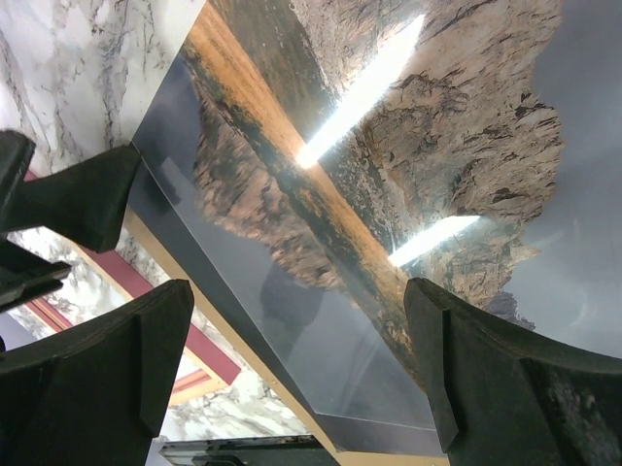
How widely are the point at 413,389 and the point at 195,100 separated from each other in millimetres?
213

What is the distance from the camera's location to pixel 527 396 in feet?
0.215

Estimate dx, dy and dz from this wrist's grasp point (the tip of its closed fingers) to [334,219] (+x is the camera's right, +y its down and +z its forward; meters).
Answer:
(0.017, -0.027, 0.047)

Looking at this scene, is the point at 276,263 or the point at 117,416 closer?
the point at 117,416

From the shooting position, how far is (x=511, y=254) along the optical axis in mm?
158

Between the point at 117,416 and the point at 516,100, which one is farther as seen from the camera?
the point at 516,100

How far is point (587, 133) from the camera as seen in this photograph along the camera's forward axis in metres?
0.122

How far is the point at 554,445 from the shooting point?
0.203 ft

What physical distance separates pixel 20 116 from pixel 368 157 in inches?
11.58

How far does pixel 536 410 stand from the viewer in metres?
0.063

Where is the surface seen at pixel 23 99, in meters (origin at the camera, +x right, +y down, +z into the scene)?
(-0.217, -0.102, 0.283)

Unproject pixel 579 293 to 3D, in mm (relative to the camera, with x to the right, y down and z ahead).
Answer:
(108, 24, 153)

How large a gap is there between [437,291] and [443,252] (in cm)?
5.8

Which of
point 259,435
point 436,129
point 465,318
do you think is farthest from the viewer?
point 259,435

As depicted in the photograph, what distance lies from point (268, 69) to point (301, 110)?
2.3cm

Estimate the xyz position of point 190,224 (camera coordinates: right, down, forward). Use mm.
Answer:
(-85, -7, 263)

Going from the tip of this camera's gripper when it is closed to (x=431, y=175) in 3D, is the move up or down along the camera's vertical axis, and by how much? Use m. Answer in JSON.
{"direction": "up", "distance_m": 0.044}

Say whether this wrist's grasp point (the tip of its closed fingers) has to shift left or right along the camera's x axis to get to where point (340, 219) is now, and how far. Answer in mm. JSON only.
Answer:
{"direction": "right", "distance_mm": 20}

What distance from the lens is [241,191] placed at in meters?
0.219

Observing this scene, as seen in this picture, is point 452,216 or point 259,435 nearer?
point 452,216

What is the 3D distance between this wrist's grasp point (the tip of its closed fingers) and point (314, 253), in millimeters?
70

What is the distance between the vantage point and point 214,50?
176 millimetres

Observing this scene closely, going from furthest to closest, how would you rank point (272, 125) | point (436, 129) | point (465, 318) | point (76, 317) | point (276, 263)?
point (76, 317) → point (276, 263) → point (272, 125) → point (436, 129) → point (465, 318)

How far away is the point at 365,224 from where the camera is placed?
7.39 inches

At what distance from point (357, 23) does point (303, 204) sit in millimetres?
90

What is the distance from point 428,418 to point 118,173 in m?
0.259

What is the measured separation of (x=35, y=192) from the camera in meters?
0.253
